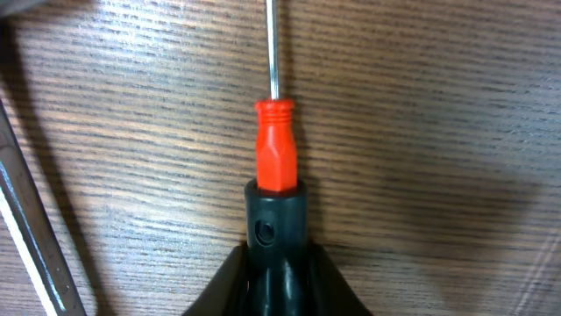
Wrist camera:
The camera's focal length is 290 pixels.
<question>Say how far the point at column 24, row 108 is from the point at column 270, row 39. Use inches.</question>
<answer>Approximately 3.0 in.</answer>
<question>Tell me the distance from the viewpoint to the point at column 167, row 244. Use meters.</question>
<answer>Approximately 0.098 m.</answer>
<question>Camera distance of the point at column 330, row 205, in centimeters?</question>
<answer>Approximately 9.3 cm.</answer>
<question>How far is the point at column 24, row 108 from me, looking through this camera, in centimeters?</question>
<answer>Approximately 8.5 cm.</answer>
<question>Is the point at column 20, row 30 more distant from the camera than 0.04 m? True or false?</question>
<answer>True.</answer>
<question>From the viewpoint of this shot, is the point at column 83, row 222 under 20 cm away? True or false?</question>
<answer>True.</answer>
